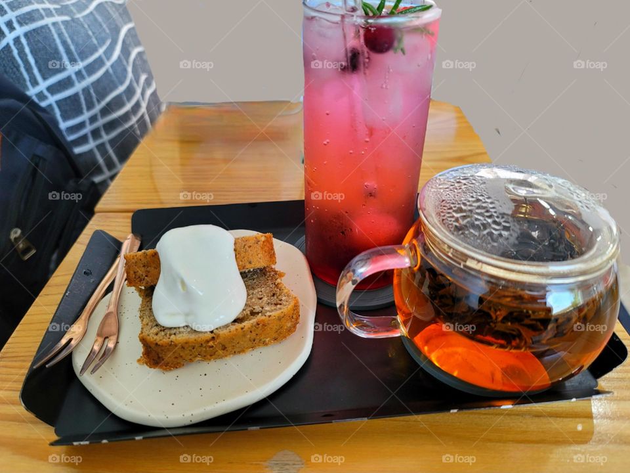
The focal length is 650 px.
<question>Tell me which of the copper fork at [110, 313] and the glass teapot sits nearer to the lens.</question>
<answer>glass teapot</answer>
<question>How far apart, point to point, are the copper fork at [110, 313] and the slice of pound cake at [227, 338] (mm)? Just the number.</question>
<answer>85</answer>
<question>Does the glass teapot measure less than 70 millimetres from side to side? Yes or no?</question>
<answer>no</answer>
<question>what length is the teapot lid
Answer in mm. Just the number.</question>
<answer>113</answer>
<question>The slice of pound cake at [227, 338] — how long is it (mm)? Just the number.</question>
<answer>101</answer>
